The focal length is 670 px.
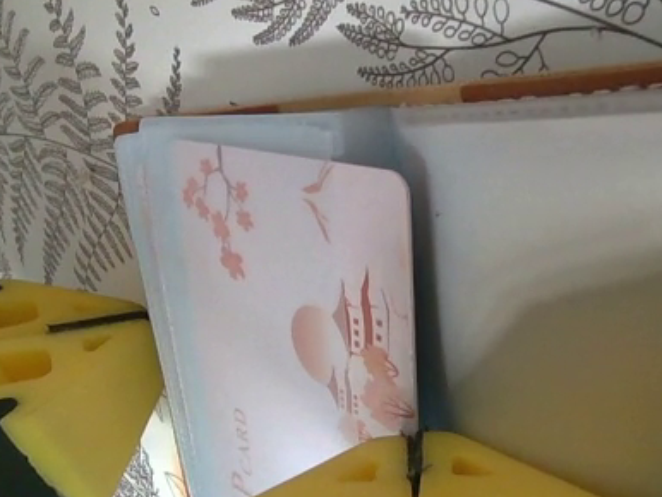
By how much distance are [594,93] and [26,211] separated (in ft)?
0.60

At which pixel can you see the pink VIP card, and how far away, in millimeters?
(306, 317), 103 millimeters

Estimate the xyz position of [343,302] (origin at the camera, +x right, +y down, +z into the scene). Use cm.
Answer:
(0.2, 0.8, 9.6)

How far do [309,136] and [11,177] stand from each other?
152 millimetres

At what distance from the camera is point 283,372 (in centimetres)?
11.1

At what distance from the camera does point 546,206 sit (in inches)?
2.95

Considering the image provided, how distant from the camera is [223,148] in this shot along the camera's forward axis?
106 mm

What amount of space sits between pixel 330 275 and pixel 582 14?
0.159 feet

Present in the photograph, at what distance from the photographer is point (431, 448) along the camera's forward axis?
0.281ft

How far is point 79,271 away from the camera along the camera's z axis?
19.6cm

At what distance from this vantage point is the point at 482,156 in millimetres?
79

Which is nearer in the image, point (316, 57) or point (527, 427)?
point (527, 427)

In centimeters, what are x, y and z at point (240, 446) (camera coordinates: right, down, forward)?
(-1.6, 3.6, 12.8)

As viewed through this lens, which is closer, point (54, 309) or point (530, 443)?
point (530, 443)

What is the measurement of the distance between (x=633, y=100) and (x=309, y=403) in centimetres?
6.7

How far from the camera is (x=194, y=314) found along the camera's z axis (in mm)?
127

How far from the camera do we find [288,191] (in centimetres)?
9.8

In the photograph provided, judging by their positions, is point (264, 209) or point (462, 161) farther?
point (264, 209)
